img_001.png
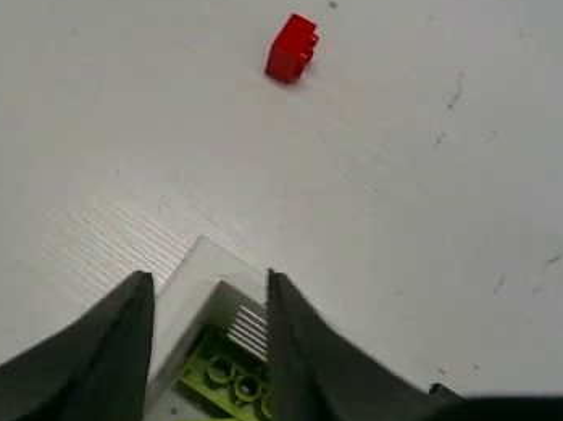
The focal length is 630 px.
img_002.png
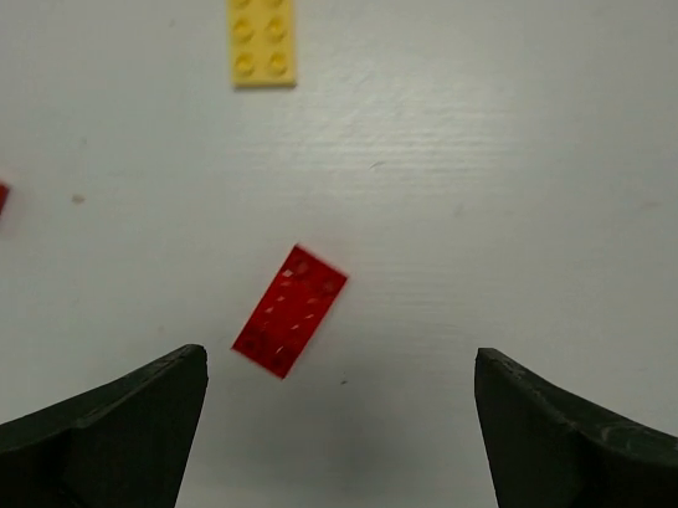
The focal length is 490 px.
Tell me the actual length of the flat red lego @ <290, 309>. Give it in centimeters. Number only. 6.3
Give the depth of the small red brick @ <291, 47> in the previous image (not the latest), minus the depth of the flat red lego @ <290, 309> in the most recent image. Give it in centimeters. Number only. 16.4
